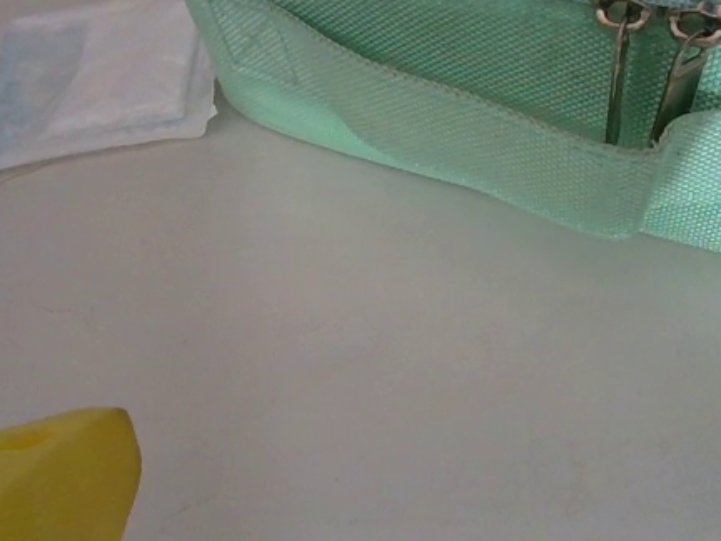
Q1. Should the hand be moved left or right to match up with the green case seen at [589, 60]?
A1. right

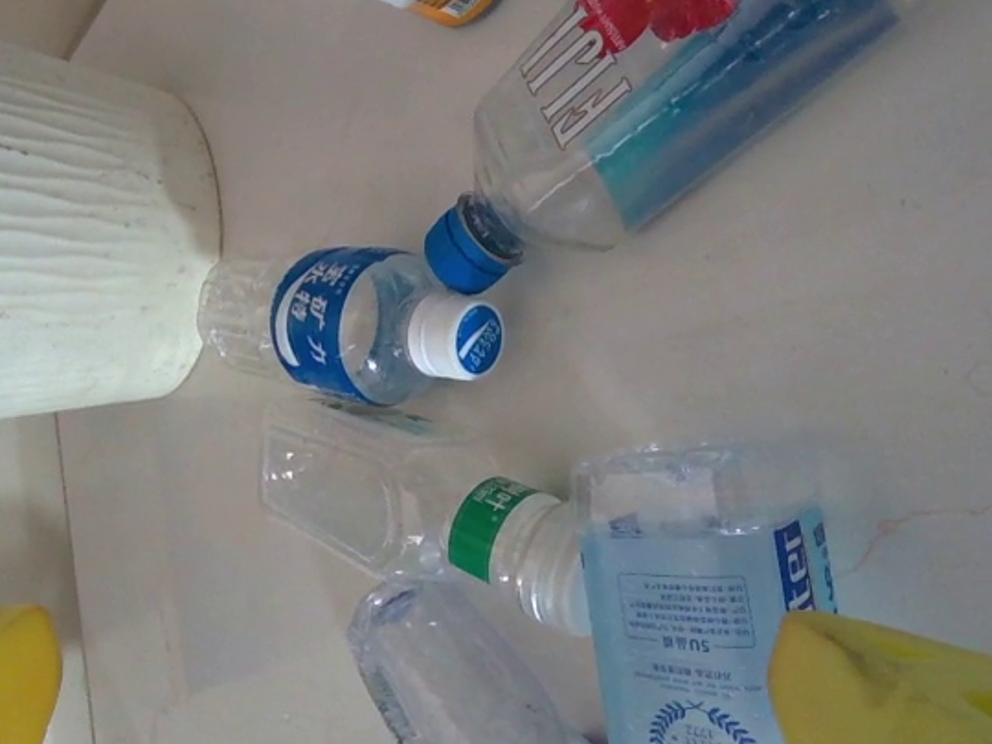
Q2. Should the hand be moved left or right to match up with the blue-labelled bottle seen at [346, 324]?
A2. left

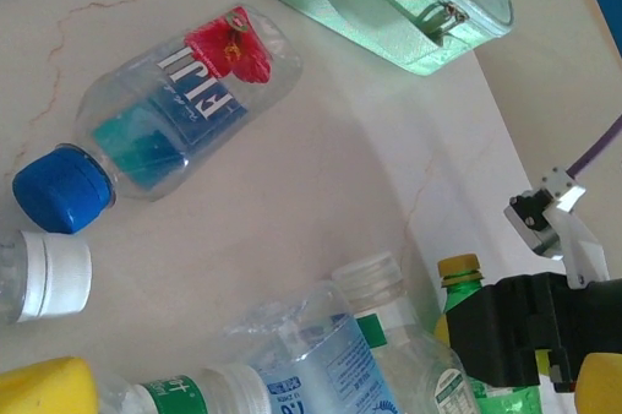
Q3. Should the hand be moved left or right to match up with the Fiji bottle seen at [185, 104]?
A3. left

